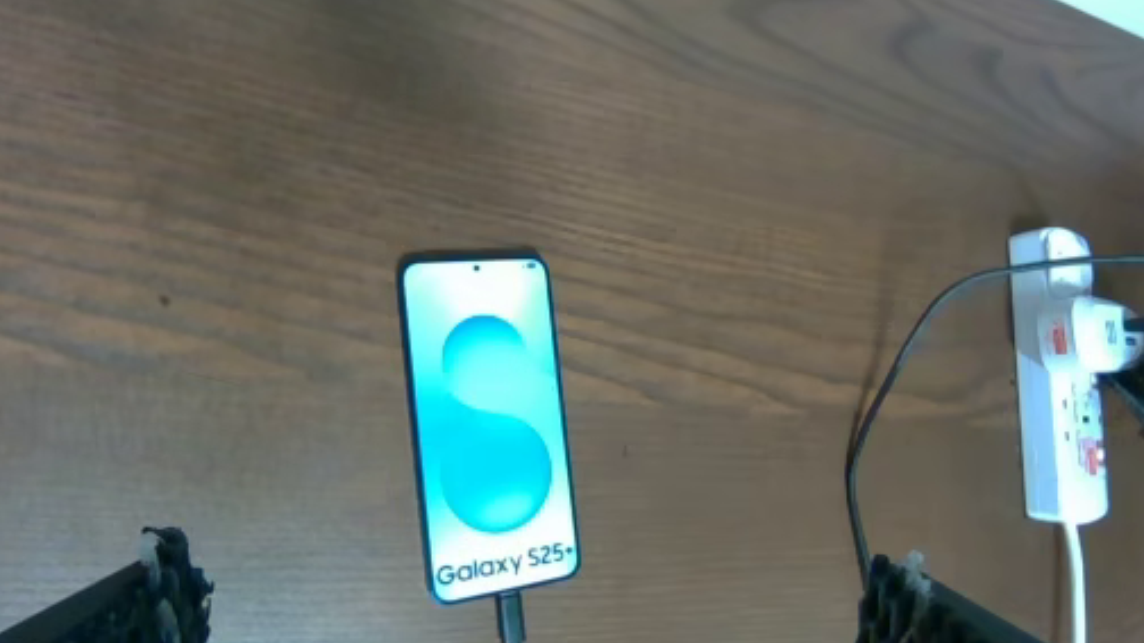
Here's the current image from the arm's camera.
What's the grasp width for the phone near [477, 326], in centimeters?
7.3 cm

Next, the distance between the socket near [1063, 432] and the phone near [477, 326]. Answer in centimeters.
41.9 cm

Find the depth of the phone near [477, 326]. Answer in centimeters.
34.7 cm

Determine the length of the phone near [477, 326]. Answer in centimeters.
15.7 cm

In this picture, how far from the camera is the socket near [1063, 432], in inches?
19.5 in

